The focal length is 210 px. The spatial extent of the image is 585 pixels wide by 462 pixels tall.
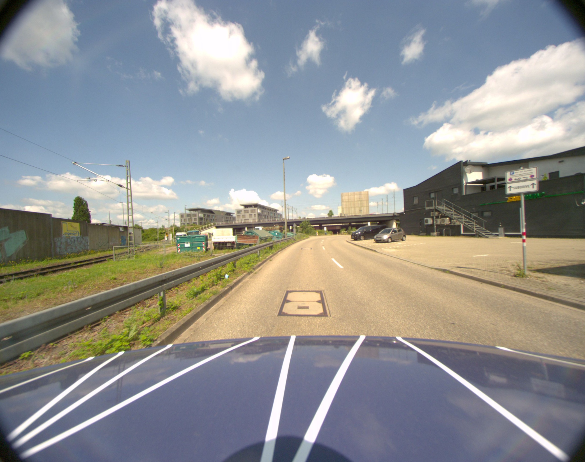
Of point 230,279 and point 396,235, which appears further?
point 396,235

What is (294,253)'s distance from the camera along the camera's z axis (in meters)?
15.3

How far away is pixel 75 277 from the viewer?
9.46 metres

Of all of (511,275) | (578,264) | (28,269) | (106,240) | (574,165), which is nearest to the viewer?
(511,275)

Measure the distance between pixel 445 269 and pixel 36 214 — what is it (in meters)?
28.0

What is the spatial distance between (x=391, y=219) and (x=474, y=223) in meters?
54.1

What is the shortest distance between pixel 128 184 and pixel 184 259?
700cm

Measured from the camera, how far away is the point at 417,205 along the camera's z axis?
100 ft

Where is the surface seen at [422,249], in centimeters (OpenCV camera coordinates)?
(981, 122, 1563)

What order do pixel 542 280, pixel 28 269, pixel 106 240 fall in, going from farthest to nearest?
pixel 106 240
pixel 28 269
pixel 542 280

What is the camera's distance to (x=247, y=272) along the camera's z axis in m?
7.72

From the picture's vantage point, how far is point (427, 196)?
28.5 meters

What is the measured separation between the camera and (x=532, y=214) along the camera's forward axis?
58.7 ft

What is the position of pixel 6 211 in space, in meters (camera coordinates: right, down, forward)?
(-19.67, -1.51, 14.09)

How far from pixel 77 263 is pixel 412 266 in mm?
24532

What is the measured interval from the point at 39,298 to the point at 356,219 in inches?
3118

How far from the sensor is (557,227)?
54.2 ft

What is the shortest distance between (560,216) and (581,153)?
237 inches

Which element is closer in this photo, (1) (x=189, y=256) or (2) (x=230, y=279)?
(2) (x=230, y=279)

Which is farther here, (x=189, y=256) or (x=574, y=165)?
(x=574, y=165)

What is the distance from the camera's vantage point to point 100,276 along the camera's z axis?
8.98m

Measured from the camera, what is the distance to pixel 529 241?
1754cm

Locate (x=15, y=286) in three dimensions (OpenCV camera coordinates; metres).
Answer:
(-10.71, 2.06, 7.89)
